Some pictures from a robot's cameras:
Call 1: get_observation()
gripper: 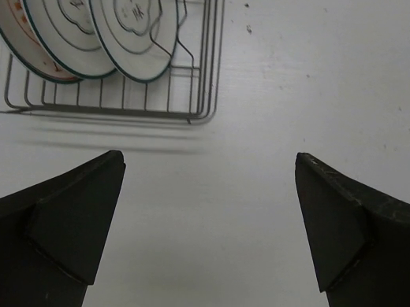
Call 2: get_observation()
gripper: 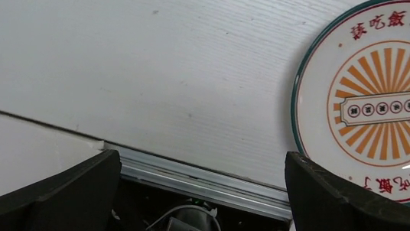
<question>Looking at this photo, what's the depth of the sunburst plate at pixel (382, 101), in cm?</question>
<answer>29.6</answer>
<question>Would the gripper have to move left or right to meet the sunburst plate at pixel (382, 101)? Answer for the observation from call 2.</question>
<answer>right</answer>
